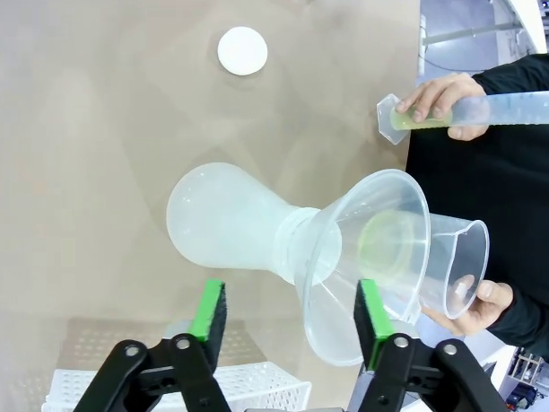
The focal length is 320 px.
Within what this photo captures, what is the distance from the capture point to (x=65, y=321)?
258 millimetres

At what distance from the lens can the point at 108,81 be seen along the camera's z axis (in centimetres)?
26.4

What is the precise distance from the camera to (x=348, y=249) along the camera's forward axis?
0.645 feet

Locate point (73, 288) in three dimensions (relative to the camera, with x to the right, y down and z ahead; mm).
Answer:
(-192, 77, 262)

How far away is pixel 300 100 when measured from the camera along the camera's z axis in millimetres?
375

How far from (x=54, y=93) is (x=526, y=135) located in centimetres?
58.4

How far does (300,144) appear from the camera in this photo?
38.1 centimetres

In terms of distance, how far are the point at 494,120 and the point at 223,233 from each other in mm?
318

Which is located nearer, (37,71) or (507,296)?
(37,71)

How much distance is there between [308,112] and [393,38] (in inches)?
9.10

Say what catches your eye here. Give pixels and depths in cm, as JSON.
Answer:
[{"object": "worktop", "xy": [96, 101], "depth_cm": 26.0}, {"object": "funnel", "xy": [348, 263], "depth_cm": 19.8}, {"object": "frosted flask", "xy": [222, 214], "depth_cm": 33.8}]

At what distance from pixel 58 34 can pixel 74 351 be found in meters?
0.310

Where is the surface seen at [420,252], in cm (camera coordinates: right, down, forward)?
(8.7, 2.7, 17.9)

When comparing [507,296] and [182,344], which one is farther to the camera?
[507,296]

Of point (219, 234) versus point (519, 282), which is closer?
point (219, 234)

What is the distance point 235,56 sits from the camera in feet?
1.052

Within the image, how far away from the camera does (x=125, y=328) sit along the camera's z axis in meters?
0.290

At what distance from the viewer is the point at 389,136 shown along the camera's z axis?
448mm
